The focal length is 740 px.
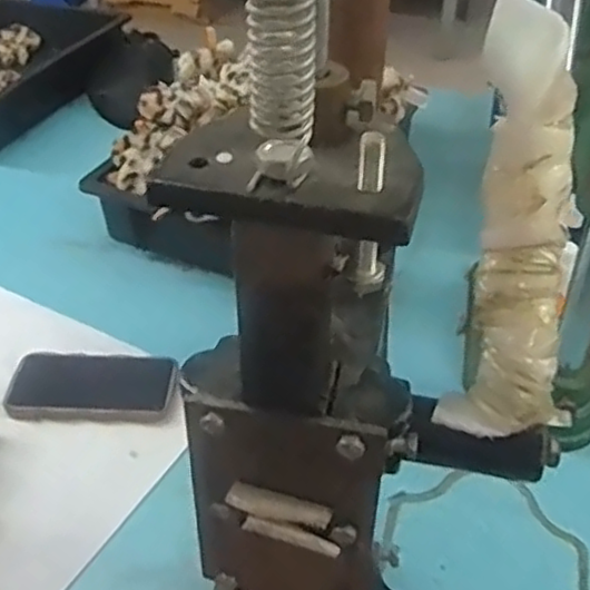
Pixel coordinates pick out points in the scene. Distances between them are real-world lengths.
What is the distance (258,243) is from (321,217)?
0.080ft

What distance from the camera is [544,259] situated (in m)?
0.331

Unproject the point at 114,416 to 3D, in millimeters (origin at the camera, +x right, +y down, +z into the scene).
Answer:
(-183, 123, 754)

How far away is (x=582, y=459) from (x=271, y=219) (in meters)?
0.579

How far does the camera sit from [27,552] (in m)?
0.635

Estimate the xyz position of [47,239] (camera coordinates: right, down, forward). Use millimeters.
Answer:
(-337, -75, 997)

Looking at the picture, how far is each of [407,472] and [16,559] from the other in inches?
13.71

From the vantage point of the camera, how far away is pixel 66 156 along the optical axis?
1107 mm

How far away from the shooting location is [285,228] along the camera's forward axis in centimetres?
23.3

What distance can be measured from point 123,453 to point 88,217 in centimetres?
38.8

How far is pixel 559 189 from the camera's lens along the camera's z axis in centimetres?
32.5

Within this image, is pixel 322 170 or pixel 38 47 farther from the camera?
pixel 38 47

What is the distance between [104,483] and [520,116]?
20.65 inches

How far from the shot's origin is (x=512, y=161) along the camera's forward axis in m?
0.319

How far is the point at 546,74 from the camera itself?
1.016ft

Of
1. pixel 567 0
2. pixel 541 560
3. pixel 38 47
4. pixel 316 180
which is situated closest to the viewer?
pixel 316 180

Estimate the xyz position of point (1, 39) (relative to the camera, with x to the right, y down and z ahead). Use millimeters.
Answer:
(-585, -509, 1438)

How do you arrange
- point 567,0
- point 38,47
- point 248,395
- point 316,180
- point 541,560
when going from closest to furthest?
point 316,180
point 248,395
point 567,0
point 541,560
point 38,47

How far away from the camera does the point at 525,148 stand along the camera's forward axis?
12.42 inches

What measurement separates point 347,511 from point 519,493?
0.418 meters

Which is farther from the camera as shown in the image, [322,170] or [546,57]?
[546,57]

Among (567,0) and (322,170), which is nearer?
(322,170)

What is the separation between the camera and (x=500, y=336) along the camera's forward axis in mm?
337
